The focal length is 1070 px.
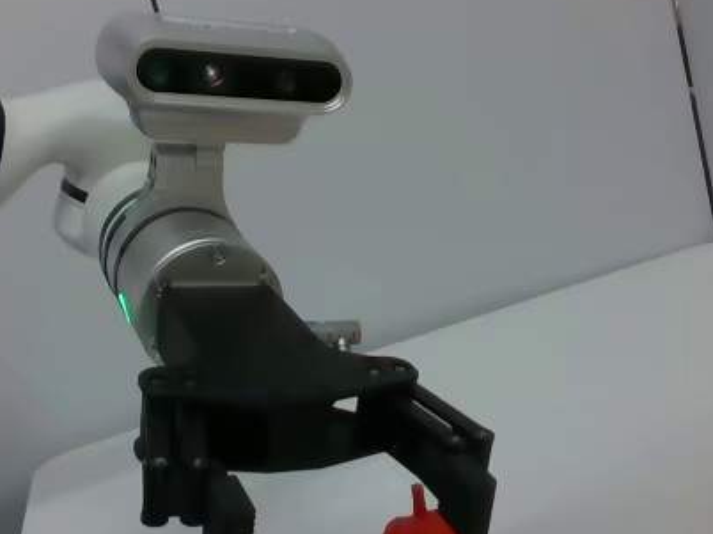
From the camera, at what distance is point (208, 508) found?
1.095 ft

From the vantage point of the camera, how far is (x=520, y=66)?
0.88 metres

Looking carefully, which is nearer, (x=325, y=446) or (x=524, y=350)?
(x=325, y=446)

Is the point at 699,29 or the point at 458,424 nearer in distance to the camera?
the point at 458,424

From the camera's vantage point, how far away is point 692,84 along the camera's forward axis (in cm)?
90.7

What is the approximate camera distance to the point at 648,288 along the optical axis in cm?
85.8

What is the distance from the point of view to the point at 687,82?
2.983 feet

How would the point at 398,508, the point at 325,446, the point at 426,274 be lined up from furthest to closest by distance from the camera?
the point at 426,274
the point at 398,508
the point at 325,446

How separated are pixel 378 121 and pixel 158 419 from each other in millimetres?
544

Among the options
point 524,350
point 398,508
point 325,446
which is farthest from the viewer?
point 524,350

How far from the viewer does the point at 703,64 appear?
0.88m

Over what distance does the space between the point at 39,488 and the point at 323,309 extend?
10.32 inches

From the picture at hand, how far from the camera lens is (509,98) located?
881mm

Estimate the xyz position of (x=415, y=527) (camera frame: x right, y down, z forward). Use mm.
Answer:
(22, 97, 397)

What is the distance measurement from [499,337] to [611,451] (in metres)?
0.24

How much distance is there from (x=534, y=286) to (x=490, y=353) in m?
0.13

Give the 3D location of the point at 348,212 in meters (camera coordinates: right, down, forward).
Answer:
(-0.006, -0.045, 0.873)

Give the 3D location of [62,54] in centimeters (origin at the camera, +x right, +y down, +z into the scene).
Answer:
(-21.8, -15.8, 80.1)

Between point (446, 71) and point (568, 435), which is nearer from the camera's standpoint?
point (568, 435)

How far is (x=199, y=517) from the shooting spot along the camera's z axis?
338 millimetres

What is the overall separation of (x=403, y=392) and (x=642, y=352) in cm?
38.1

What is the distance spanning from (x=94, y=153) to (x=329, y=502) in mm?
247

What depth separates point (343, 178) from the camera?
0.87 metres
